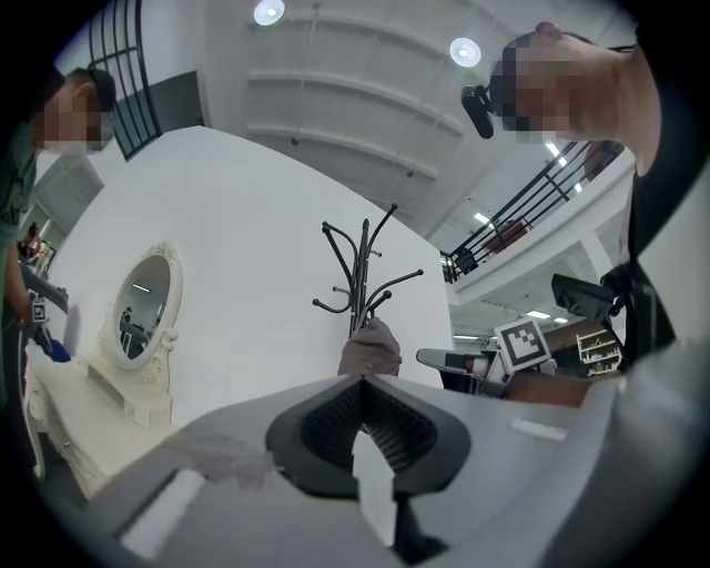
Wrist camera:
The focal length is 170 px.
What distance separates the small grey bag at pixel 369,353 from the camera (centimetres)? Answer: 32.8 cm
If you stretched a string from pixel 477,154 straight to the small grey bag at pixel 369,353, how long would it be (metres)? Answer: 4.902 m
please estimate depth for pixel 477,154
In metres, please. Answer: 2.807 m
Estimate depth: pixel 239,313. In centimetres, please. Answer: 60.7 cm
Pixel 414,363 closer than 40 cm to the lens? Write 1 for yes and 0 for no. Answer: 0
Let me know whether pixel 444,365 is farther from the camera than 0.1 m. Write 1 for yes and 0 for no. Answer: 1
